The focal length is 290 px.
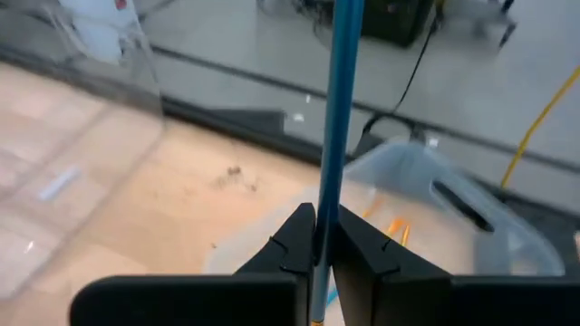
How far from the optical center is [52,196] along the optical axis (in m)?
0.285

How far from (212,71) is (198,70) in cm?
7.9

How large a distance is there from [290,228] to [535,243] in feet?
0.780

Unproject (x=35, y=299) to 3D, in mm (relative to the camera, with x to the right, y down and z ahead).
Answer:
(-202, 106, 230)

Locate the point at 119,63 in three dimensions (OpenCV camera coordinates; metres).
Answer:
(-0.195, -0.114, 0.330)

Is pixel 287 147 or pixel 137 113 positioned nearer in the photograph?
pixel 287 147

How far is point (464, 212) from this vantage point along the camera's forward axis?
0.805 ft

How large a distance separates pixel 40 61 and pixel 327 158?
483mm

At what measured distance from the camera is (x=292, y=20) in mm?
2217

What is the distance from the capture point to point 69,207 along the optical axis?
280 millimetres

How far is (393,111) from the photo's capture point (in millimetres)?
1625

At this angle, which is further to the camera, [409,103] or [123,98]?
[409,103]

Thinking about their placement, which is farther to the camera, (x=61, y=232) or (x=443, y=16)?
(x=443, y=16)

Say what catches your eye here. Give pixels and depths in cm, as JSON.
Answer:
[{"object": "thin blue paintbrush", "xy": [337, 108], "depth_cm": 7.4}]

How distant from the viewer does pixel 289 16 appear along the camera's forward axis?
2.255 m

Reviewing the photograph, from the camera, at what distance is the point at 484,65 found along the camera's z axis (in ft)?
6.408

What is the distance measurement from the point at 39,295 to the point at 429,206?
1.132ft

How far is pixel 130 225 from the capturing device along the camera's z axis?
10.70 inches
